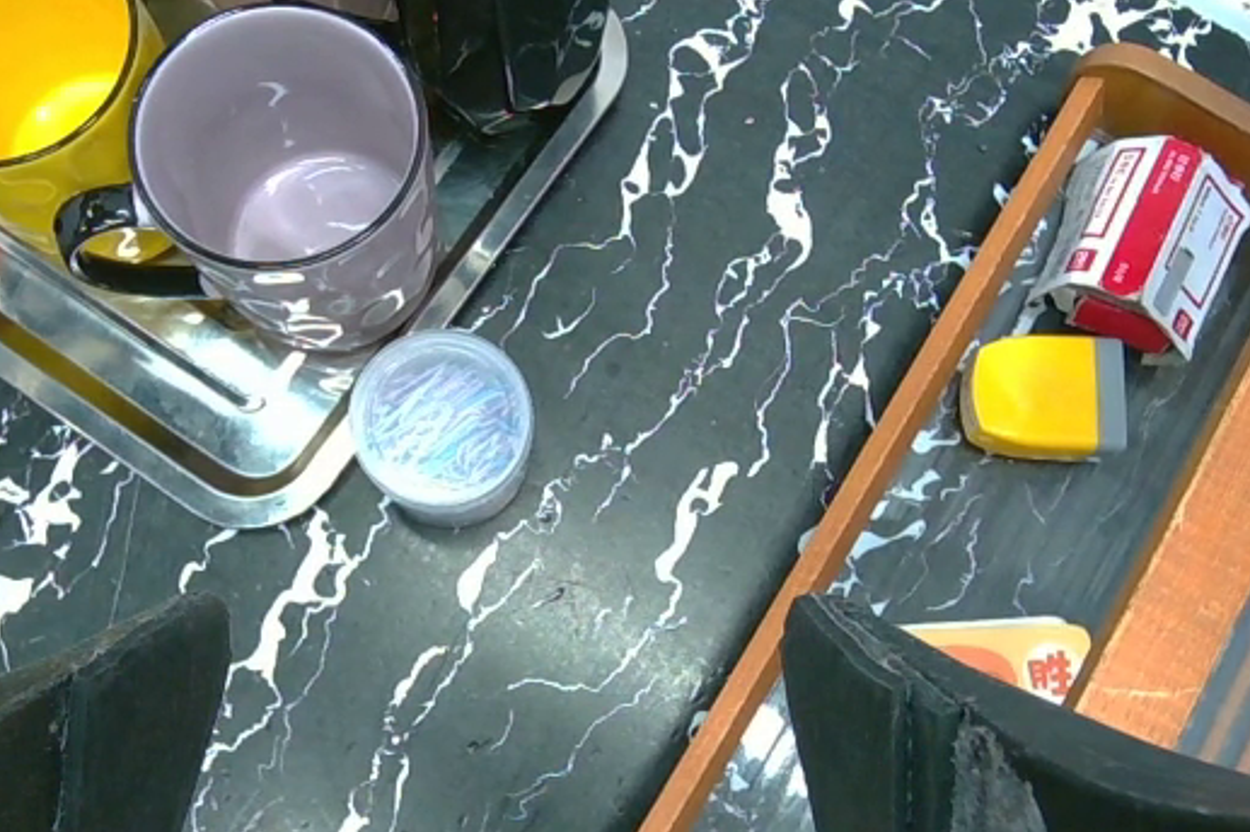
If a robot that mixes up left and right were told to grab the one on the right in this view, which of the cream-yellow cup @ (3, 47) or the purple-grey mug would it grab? the cream-yellow cup
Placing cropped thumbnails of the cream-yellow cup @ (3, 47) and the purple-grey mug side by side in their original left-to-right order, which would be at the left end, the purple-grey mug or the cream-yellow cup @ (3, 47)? the cream-yellow cup
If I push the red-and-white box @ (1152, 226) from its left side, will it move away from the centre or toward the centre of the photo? away from the centre
